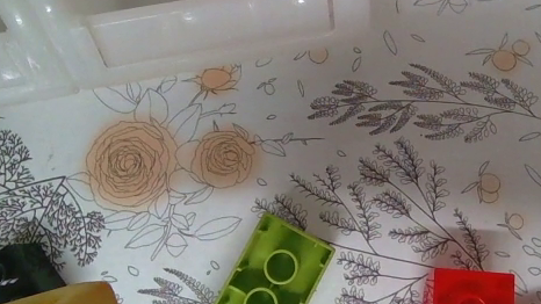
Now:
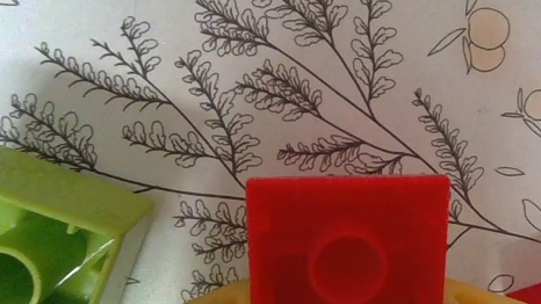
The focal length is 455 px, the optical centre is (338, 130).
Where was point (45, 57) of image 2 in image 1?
[292, 178]
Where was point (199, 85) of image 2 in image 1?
[356, 197]
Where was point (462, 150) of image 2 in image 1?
[478, 240]
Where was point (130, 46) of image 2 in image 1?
[328, 177]
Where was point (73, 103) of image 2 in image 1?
[300, 200]
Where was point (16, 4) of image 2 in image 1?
[285, 155]
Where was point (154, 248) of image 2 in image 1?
[326, 274]
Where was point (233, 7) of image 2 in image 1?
[375, 164]
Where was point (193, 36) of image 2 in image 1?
[356, 175]
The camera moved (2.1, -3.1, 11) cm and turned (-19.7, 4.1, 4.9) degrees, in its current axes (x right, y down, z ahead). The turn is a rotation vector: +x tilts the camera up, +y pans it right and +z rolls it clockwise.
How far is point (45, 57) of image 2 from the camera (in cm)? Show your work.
Match in image 1: (292, 178)
Lens distortion: small
With the camera's turn undone = (292, 178) rotated by (19.7, -4.1, -4.9) degrees = (255, 24)
Parallax in x = 255 − 45 = 210 px
Pixels from centre = 255 − 338 = -83 px
Depth = (focal length × move right − pixels from centre × move ahead) / parallax = (455 × 2.1 − (-83) × 11) / 210 = (955.5 − (-913)) / 210 = 1868.5 / 210 = 8.9 cm
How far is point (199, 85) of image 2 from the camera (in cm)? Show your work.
Match in image 1: (356, 197)
Lens distortion: small
With the camera's turn undone = (356, 197) rotated by (19.7, -4.1, -4.9) degrees = (322, 39)
Parallax in x = 322 − 199 = 123 px
Pixels from centre = 322 − 338 = -16 px
Depth = (focal length × move right − pixels from centre × move ahead) / parallax = (455 × 2.1 − (-16) × 11) / 123 = (955.5 − (-176)) / 123 = 1131.5 / 123 = 9.2 cm
